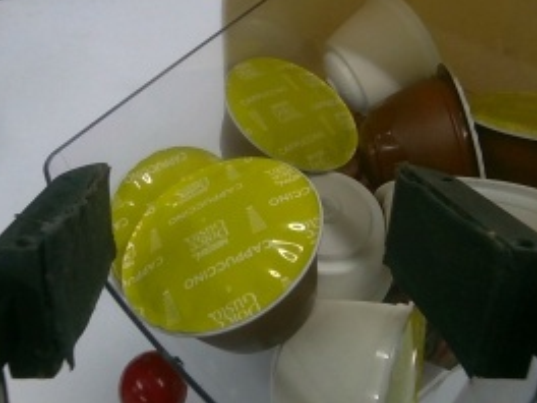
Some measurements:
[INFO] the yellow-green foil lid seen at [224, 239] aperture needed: 5.1 centimeters
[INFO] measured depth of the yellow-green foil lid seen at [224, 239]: 10.7 centimeters
